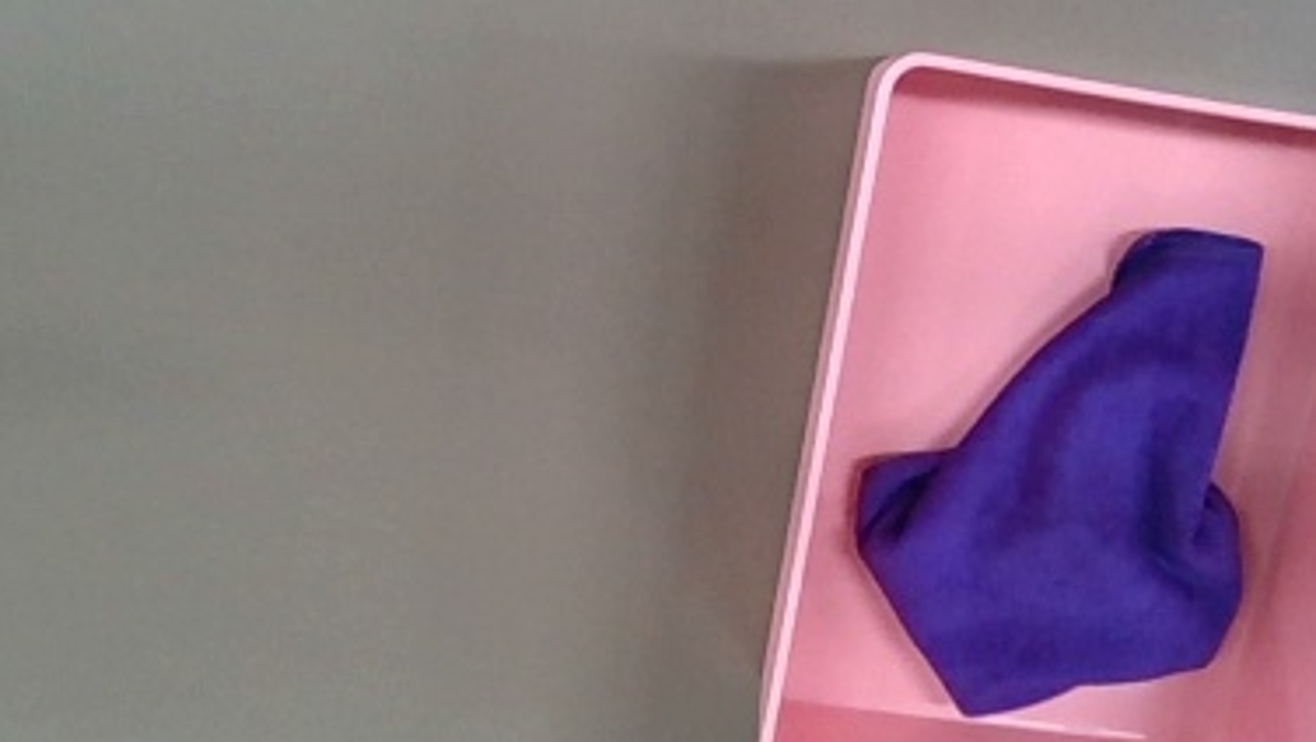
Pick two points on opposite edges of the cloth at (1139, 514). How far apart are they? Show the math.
Actual size ≈ 15.1 cm
Edges: (1022, 373), (1230, 623)
Size in the image = √((1230 − 1022)² + (623 − 373)²) = 325 px
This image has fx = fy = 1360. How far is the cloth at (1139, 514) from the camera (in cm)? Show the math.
Distance from the camera = focal length × actual size ÷ size in the image = 1360 × 15.1 ÷ 325 = 63.2 cm
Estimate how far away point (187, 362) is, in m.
0.587
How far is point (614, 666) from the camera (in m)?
0.636
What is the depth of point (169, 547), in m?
0.613
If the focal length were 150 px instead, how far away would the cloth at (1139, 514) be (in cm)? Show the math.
Distance from the camera = focal length × actual size ÷ size in the image = 150 × 15.1 ÷ 325 = 7.0 cm
